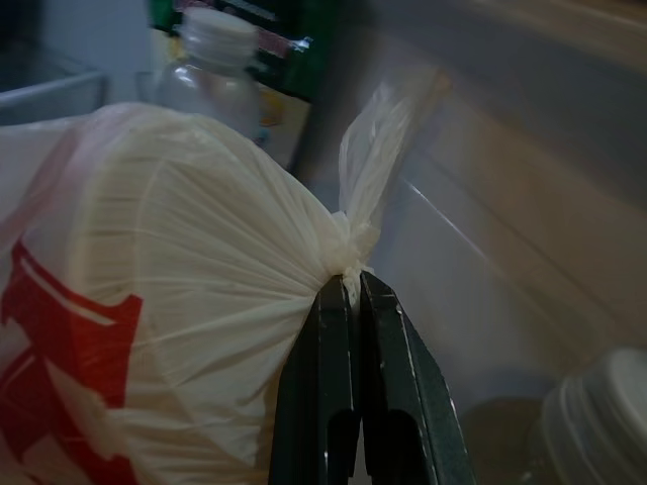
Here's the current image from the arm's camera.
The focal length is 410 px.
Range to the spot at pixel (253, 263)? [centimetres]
9.7cm

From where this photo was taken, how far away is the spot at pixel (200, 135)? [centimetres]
10.1cm

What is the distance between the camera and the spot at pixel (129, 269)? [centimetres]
7.9cm

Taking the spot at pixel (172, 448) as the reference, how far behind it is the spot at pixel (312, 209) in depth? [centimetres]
3.6cm

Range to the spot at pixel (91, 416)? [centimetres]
7.2cm

